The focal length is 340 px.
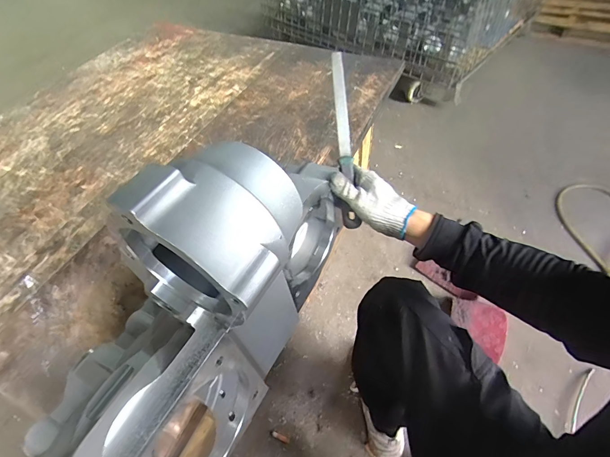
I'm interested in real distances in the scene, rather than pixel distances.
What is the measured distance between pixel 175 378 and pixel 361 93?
0.81 metres

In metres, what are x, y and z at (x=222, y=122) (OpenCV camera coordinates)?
(-0.204, -0.262, 0.847)

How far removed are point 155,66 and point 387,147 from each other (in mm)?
944

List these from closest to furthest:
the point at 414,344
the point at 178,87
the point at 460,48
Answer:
the point at 414,344 → the point at 178,87 → the point at 460,48

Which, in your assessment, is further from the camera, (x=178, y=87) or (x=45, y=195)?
(x=178, y=87)

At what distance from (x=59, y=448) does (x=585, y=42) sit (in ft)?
7.35

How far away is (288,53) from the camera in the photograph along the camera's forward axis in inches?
43.13

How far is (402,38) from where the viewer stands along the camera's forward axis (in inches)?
62.33

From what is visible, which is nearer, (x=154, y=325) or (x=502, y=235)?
(x=154, y=325)

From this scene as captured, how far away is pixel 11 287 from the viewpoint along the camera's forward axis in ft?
1.92

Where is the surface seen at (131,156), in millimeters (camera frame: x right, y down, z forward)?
(-396, -164, 783)

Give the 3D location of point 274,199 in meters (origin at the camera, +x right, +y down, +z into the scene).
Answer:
(-0.024, -0.023, 0.267)

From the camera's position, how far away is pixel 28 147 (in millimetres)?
820

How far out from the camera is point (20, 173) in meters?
0.76

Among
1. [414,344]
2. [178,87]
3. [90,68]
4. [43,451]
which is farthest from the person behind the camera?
[90,68]

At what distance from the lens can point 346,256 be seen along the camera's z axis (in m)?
1.15

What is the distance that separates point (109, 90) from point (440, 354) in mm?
1067

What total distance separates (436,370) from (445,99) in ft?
4.62

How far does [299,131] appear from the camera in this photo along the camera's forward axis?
0.81 meters

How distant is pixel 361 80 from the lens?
0.93 m

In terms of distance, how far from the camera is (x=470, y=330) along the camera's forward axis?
3.030 feet

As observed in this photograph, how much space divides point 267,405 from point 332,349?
0.23 m

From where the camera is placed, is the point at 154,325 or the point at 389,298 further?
the point at 389,298
